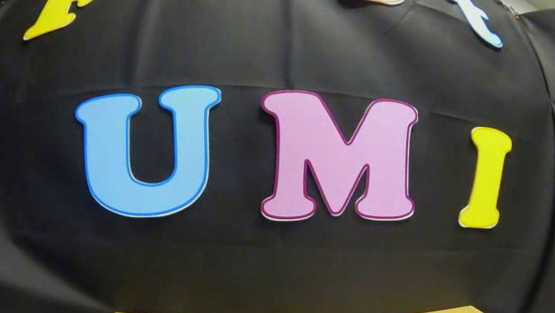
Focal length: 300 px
**Question:** Depth to the point at 428,117, please. I need it in millimetres. A rough figure will do. Digits only.
**Answer:** 661

**Question:** So how far away from us is the point at 367,311 in this picture in millimetres? A rough figure will do. Digits only.
**Answer:** 654

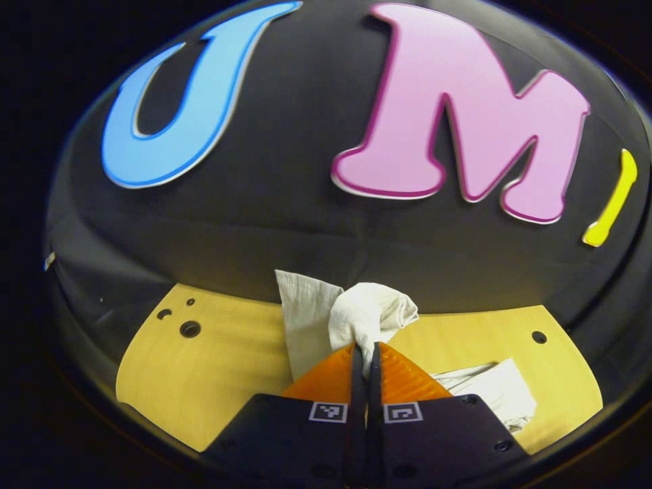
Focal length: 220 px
**Question:** Depth to the point at 504,189, please. I need it in millimetres. A rough figure will do. Digits only.
**Answer:** 186

**Question:** So how far away from us is the point at 468,375 in this picture in millimetres? A rough figure will do. Digits only.
**Answer:** 272

